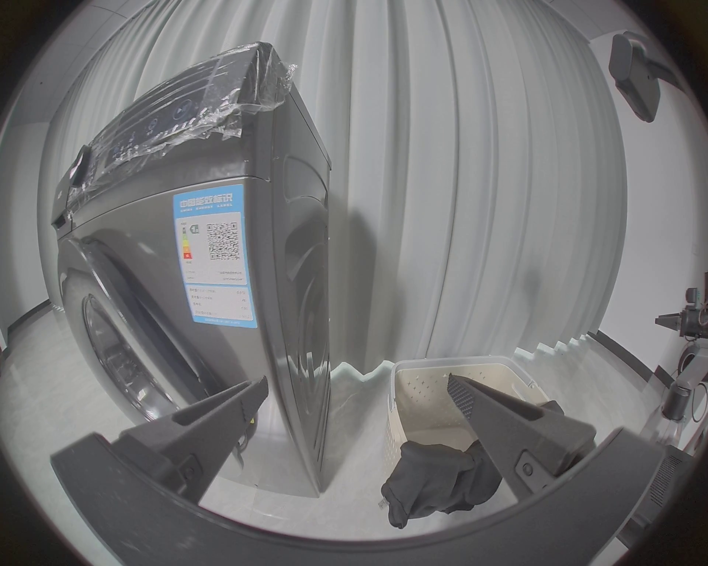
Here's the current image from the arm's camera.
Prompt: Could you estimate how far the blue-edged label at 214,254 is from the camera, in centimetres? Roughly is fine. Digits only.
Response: 12

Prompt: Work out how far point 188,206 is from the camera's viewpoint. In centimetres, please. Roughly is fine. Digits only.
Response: 11

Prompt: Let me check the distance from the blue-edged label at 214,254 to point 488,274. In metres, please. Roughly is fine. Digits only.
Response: 0.94

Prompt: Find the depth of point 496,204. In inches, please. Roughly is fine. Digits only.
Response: 26

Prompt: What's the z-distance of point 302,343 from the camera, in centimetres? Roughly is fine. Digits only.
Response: 25

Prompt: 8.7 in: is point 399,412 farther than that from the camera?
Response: Yes

